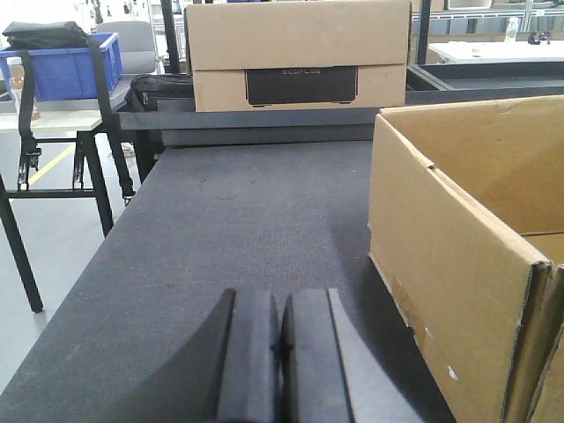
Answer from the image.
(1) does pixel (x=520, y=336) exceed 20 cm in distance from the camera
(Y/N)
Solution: Y
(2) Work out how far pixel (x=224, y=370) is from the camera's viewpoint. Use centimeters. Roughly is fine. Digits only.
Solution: 7
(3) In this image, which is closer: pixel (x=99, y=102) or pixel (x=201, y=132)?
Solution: pixel (x=201, y=132)
